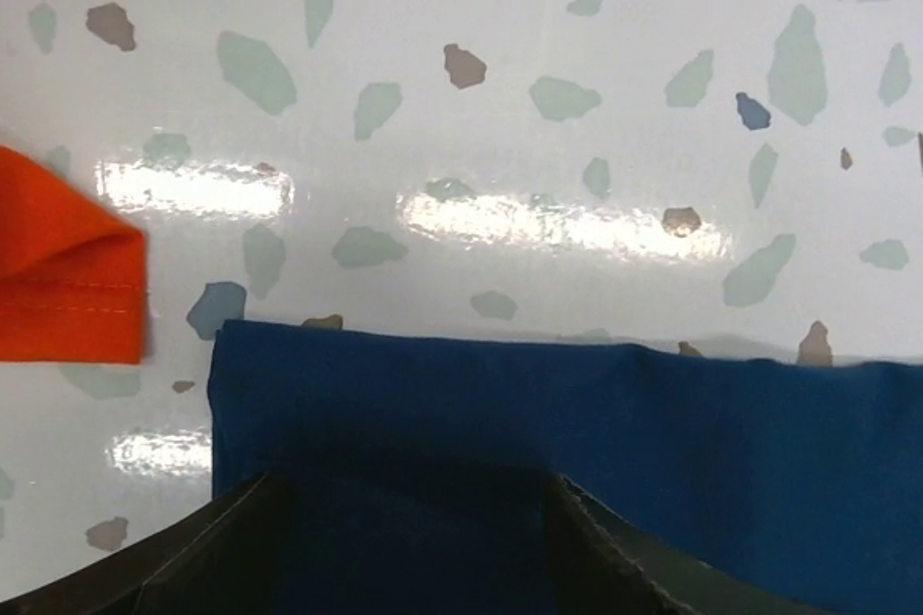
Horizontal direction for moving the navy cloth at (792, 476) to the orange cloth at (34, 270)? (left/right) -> Left.
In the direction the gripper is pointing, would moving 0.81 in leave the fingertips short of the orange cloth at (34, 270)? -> Yes.
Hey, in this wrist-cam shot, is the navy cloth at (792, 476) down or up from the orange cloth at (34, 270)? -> Down.
